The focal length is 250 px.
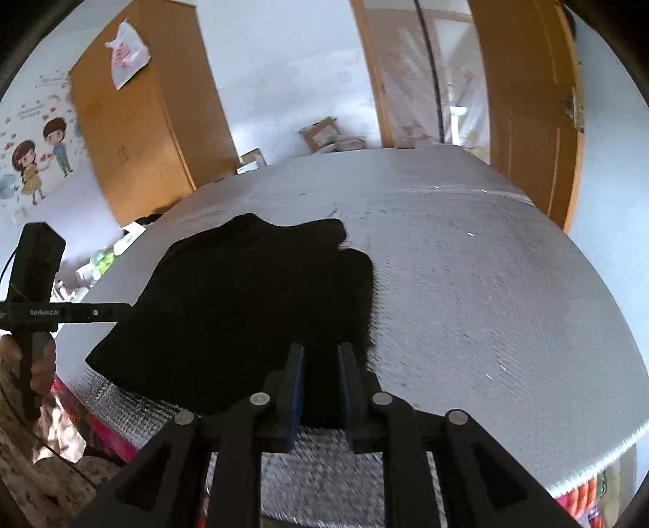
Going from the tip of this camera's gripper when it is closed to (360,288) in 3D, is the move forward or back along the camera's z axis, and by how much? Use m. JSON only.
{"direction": "forward", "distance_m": 0.040}

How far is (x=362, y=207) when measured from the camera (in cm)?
27.0

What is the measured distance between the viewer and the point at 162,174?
103.3cm

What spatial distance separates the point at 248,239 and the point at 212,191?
42.1 cm

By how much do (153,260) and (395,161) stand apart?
447 mm

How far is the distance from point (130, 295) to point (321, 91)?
58.86 inches

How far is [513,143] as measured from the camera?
96.2 cm

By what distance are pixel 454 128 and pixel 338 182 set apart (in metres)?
1.74

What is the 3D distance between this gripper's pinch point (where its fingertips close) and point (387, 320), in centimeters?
4.3

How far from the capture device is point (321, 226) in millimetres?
251

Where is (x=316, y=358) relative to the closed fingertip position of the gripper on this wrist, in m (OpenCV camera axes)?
(-0.004, 0.006, 0.006)

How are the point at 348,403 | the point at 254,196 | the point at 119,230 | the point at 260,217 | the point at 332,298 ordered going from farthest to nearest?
the point at 119,230 > the point at 254,196 > the point at 260,217 > the point at 332,298 > the point at 348,403

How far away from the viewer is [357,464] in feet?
0.27

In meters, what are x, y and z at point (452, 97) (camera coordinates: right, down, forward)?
(0.944, -1.344, 1.227)

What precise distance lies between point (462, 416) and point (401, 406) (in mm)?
21

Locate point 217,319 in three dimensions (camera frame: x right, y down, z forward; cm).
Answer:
(-7.9, 2.7, 17.3)

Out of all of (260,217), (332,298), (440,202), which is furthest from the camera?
(260,217)

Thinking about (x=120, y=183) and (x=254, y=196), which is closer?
(x=254, y=196)

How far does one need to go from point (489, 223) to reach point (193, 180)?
4.257 ft

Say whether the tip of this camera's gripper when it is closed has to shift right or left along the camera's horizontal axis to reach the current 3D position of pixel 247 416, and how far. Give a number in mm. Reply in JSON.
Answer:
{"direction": "left", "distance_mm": 24}

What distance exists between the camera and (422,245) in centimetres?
19.1

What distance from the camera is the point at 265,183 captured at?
0.46 meters

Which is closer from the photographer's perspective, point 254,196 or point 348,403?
point 348,403

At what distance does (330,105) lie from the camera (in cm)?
121.8

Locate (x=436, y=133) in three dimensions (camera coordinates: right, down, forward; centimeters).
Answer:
(84.8, -110.4, 144.8)

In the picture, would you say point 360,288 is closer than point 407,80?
Yes

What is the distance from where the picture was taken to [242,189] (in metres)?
0.48
